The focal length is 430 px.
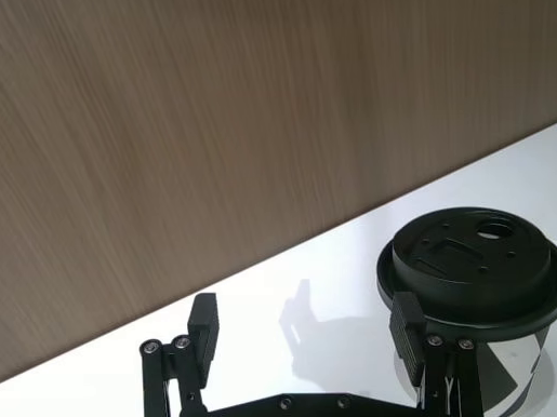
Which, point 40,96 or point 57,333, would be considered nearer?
point 40,96

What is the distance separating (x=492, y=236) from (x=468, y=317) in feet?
0.166

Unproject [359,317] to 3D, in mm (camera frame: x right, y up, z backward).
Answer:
(63, -84, -324)

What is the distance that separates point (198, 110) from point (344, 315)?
199 mm

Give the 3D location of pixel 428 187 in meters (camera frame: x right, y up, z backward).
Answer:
(0.166, 0.023, -0.466)

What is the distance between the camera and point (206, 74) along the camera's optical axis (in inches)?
13.24

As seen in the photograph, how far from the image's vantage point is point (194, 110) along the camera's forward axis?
1.124 feet

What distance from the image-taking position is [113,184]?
1.102 ft

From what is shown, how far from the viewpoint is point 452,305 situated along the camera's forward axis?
0.598 ft

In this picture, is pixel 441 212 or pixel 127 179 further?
pixel 127 179

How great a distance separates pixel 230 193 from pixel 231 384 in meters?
0.162

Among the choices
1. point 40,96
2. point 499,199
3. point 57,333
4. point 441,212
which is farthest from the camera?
point 499,199

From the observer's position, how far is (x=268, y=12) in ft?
1.117

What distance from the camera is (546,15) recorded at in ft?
1.532

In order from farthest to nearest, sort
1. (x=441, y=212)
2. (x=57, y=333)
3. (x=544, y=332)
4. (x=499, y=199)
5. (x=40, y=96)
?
1. (x=499, y=199)
2. (x=57, y=333)
3. (x=40, y=96)
4. (x=441, y=212)
5. (x=544, y=332)

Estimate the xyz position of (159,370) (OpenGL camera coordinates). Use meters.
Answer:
(-0.040, -0.054, -0.141)

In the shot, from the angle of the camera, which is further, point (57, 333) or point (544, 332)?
point (57, 333)

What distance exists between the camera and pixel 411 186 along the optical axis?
1.559 feet

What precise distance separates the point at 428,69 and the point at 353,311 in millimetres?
258

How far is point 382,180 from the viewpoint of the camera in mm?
453

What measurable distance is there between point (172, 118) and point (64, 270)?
0.492ft

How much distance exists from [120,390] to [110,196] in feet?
0.487

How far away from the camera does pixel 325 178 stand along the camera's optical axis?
419 mm
